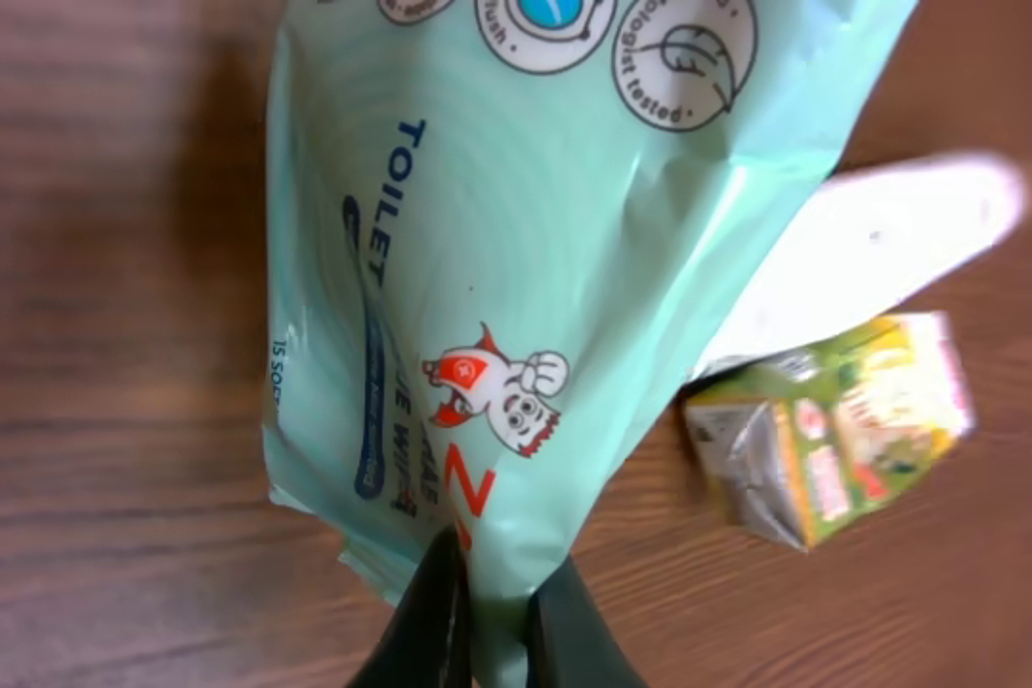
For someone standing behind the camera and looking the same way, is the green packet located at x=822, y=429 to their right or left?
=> right
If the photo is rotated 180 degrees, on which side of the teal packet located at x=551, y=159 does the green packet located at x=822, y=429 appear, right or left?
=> left
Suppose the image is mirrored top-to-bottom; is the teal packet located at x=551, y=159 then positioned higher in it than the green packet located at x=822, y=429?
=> no
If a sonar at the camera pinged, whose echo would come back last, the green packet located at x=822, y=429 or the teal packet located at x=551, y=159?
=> the green packet
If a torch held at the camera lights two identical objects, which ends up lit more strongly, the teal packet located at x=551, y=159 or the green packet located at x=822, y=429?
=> the teal packet
